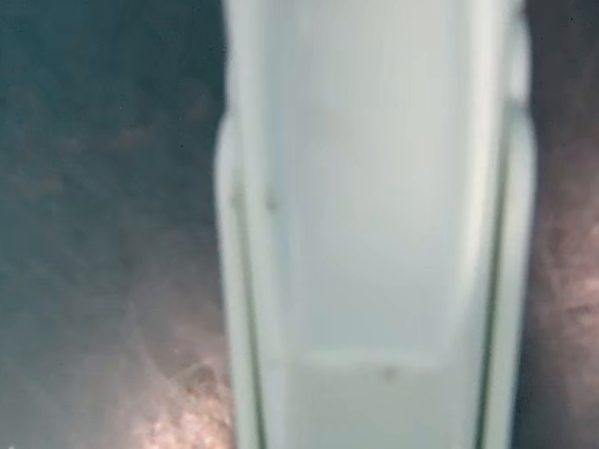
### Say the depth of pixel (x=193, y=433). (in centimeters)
Approximately 9.5 centimetres

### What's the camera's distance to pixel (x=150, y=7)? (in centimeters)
Approximately 7.9 centimetres

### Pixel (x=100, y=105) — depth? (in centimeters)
Approximately 8.3 centimetres

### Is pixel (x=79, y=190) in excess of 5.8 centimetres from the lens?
Yes

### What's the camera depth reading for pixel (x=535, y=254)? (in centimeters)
Approximately 8.0 centimetres

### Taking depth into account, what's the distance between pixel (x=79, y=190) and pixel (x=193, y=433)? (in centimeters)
Approximately 3.8 centimetres

